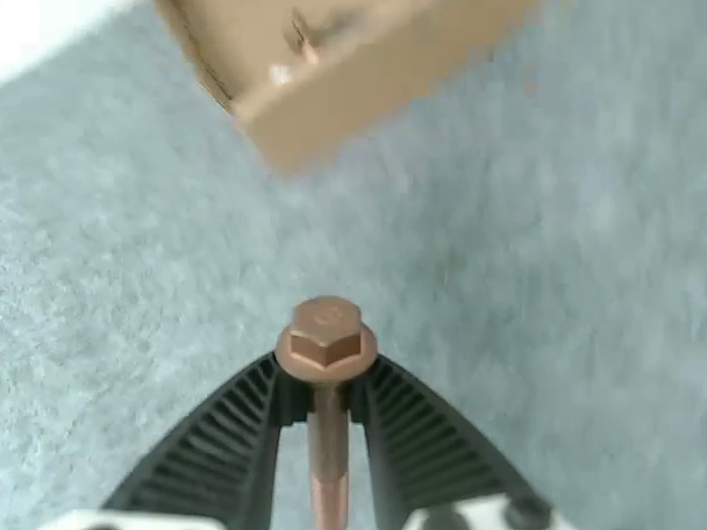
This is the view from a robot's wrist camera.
Guess how far the point at (x=357, y=466) is from the lens.
Answer: approx. 259 millimetres
Next, the distance between the point at (x=372, y=35) and the point at (x=208, y=13).
Answer: approx. 163 millimetres
Need the farther of the point at (x=575, y=67) and the point at (x=372, y=35) from the camera.
Answer: the point at (x=575, y=67)
Tell me the distance between the camera and the point at (x=208, y=13).
Answer: approx. 360 millimetres
